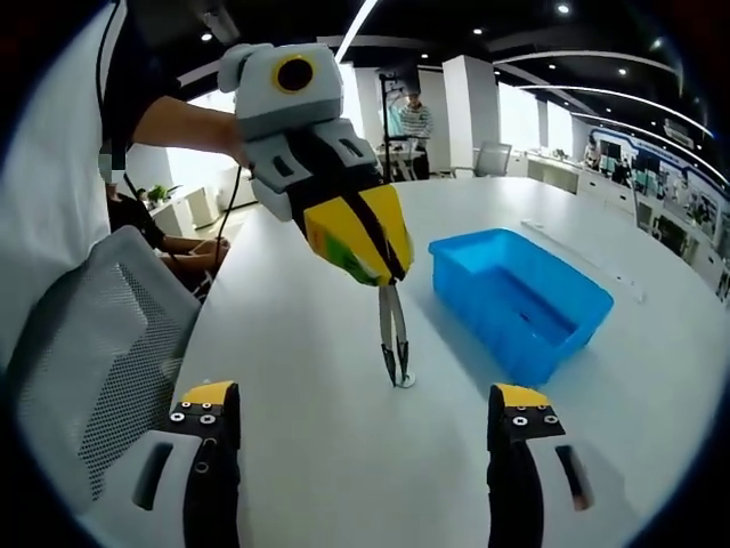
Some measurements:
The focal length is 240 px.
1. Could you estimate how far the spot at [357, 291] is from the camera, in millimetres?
Roughly 269 millimetres.
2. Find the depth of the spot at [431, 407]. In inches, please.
5.7 inches from the camera.
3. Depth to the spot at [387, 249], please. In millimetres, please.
Around 109 millimetres.
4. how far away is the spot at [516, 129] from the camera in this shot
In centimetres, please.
Somewhere near 352.7 centimetres.
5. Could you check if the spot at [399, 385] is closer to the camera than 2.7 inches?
no
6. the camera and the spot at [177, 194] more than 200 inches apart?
no
